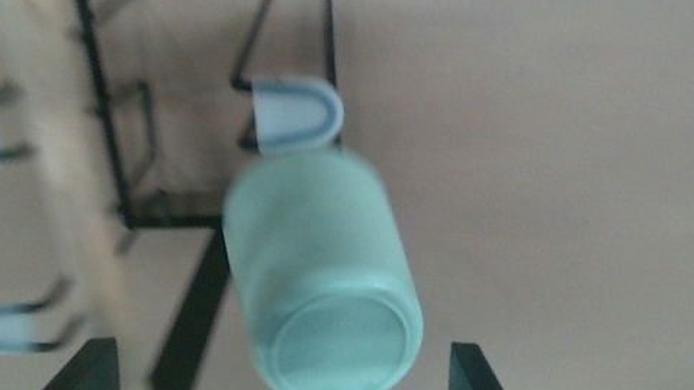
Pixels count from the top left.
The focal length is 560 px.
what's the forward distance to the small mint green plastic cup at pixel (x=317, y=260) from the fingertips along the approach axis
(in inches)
0.9 inches

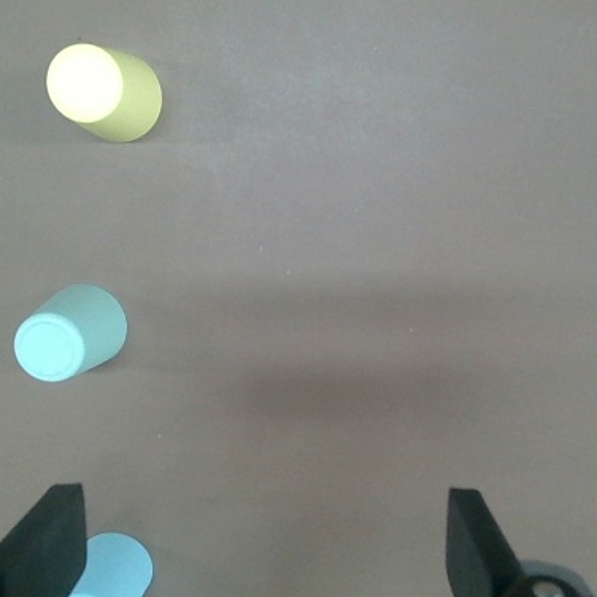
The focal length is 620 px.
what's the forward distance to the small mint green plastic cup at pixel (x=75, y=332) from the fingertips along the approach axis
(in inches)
12.5 inches

